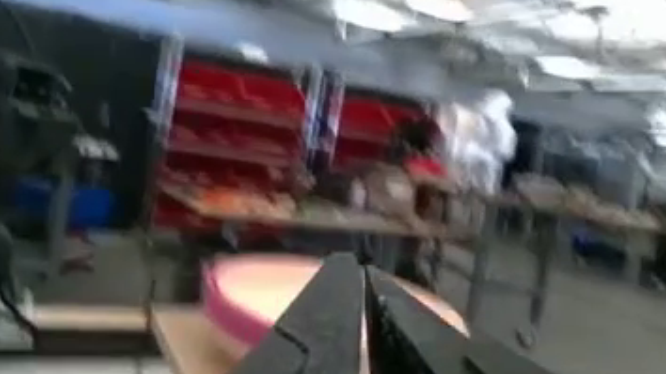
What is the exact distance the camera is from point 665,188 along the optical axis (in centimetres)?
529.7

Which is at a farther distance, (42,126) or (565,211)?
(565,211)

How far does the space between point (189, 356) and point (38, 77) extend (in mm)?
355

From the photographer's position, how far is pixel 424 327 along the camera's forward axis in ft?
0.251

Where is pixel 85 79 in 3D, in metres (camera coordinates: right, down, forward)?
(-1.775, -0.767, 4.214)

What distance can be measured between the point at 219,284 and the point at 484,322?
12.566ft

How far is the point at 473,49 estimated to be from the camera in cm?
559.3

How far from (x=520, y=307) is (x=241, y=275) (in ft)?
13.539

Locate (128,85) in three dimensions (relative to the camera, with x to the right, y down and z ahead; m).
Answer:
(-1.489, -0.738, 4.308)

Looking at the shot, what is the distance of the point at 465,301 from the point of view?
4270 millimetres

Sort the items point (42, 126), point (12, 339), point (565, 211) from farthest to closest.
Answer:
point (565, 211) > point (12, 339) > point (42, 126)

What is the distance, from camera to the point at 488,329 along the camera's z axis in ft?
12.910

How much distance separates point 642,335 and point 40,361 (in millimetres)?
4657

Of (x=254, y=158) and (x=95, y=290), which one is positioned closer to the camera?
(x=95, y=290)

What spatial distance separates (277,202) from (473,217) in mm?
1173

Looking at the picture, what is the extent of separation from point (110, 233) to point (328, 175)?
1681 millimetres

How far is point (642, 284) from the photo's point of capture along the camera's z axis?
18.415ft

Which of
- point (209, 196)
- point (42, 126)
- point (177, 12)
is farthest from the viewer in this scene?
point (177, 12)

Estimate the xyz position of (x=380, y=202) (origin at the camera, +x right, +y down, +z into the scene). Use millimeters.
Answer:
(285, 90, 3780)

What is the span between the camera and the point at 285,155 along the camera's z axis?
15.244 ft

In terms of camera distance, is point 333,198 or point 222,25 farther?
point 222,25

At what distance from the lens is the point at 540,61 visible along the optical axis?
547.0cm

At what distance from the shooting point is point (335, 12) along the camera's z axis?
17.432 ft
